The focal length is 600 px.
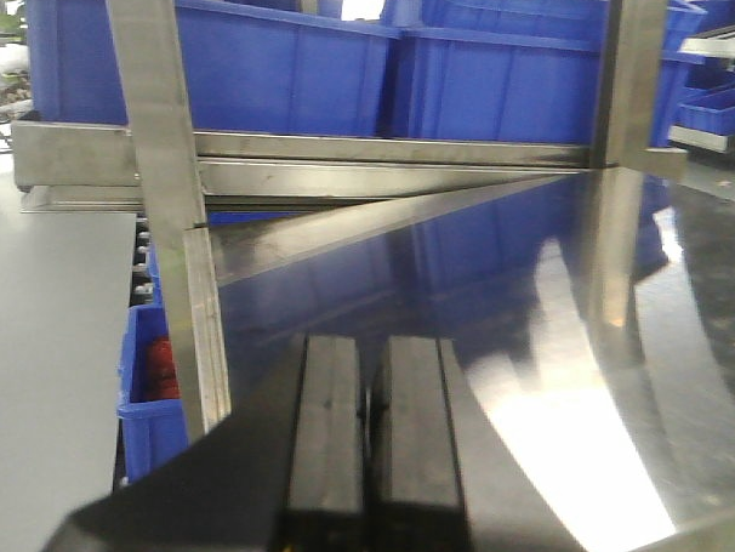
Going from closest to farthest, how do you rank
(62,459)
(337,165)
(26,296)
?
(337,165), (62,459), (26,296)

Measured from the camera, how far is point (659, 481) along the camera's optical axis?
295 mm

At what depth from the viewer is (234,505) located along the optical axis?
0.067 m

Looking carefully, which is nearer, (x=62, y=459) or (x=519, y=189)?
(x=519, y=189)

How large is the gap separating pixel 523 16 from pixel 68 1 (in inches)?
22.10

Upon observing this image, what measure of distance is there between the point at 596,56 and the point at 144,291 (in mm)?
1130

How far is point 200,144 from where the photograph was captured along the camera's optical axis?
0.668 meters

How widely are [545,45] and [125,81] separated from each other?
54.0 centimetres

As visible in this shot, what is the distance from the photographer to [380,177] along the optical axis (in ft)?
2.437

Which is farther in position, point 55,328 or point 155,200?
point 55,328

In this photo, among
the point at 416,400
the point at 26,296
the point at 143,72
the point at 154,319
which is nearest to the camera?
the point at 416,400

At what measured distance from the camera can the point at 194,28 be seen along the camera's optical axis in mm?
708

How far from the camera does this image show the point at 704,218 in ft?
2.133

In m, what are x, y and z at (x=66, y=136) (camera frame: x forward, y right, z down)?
(0.630, -0.321, -0.149)

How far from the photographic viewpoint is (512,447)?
0.317 meters

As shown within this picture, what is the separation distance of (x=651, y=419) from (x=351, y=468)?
30.6 cm

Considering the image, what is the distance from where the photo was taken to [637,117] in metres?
0.841

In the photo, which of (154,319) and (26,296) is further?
(26,296)

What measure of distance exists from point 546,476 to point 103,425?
1.511 meters

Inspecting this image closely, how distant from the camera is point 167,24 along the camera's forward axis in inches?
22.63

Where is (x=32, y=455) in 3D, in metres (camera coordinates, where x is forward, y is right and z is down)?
(1.430, -0.790, 0.422)

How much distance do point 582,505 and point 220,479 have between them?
24.9 centimetres

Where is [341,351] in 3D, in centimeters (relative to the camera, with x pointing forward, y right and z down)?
(10.8, -0.5, 1.3)
